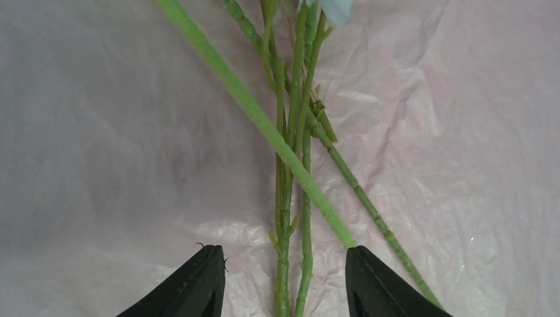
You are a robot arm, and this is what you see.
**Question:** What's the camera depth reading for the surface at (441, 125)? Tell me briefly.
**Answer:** Estimated at 18.7 centimetres.

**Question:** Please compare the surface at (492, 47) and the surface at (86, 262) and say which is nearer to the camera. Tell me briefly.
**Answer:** It's the surface at (86, 262).

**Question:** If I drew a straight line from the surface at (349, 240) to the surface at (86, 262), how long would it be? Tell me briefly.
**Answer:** Roughly 13.2 centimetres.

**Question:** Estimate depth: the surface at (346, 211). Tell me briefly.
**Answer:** 16.5 centimetres.

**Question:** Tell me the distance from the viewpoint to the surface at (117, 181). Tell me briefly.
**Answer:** It's roughly 13.5 centimetres from the lens.

